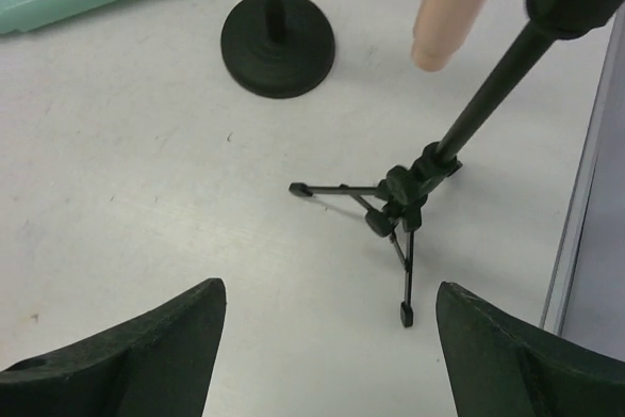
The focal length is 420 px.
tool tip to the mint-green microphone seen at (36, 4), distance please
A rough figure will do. 41 centimeters
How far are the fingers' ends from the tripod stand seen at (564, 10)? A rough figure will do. 11 centimeters
